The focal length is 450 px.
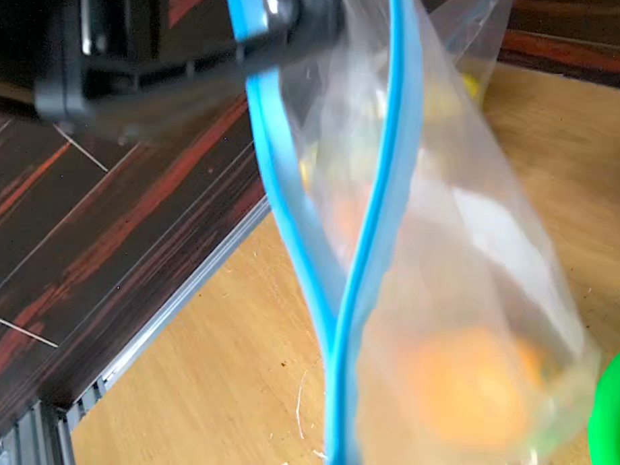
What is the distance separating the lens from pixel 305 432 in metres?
0.426

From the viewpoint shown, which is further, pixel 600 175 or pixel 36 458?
pixel 36 458

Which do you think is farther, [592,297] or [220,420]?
[220,420]

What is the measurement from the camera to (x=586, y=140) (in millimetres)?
434

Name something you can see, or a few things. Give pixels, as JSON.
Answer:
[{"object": "blue zipper", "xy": [345, 346]}]

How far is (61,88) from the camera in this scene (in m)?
0.126

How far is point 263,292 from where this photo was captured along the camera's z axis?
0.561 m

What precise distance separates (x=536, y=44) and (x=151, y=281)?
1.956ft

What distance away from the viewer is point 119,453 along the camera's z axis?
541 mm

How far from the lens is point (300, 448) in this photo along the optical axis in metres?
0.418

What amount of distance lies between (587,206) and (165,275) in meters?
0.571

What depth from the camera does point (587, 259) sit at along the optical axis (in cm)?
36.9

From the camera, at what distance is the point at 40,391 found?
681 mm

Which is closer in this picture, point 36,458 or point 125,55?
point 125,55

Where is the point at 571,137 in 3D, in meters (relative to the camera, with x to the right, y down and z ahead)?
(0.267, -0.089, 0.446)

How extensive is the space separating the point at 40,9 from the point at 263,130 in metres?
0.066

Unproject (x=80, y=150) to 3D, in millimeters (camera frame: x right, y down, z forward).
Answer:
(-281, -92, 588)

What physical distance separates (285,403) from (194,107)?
364mm
